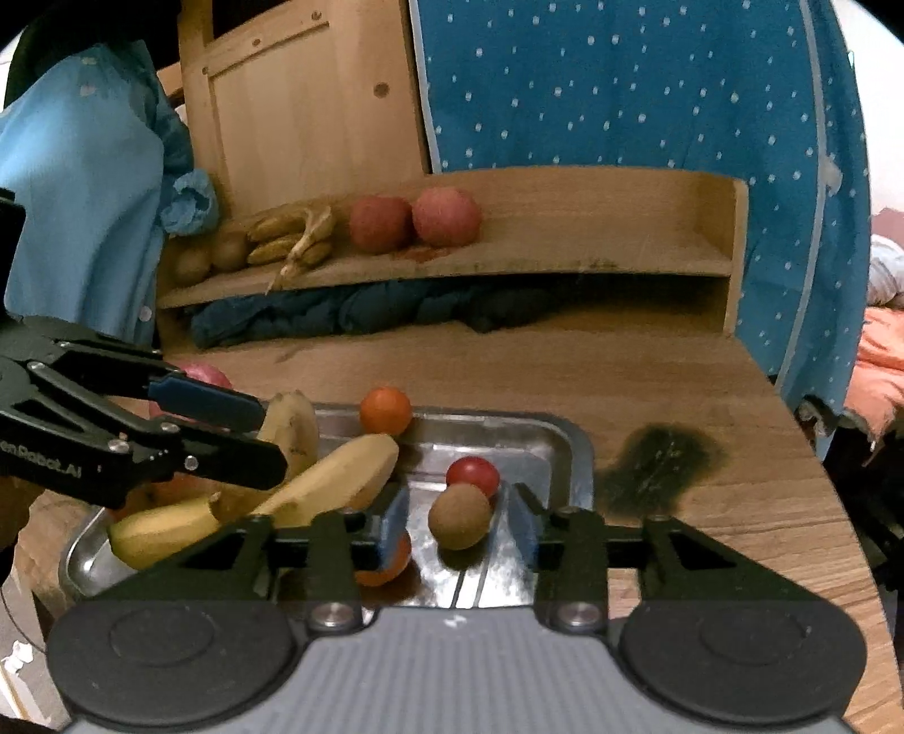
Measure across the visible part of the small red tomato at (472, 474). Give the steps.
True size ≈ 2.6 cm
Opposite edges: (449, 466), (500, 484)
Size in pixels = √((500 − 449)² + (484 − 466)²) = 54 px
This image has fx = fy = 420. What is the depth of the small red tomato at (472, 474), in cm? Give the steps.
Distance from the camera = focal length × true size ÷ size in pixels = 420 × 2.6 ÷ 54 = 20.2 cm
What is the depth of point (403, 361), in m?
0.349
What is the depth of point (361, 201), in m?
0.388
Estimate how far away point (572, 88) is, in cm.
33.3
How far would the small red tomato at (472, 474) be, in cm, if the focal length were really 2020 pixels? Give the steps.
Distance from the camera = focal length × true size ÷ size in pixels = 2020 × 2.6 ÷ 54 = 97.3 cm
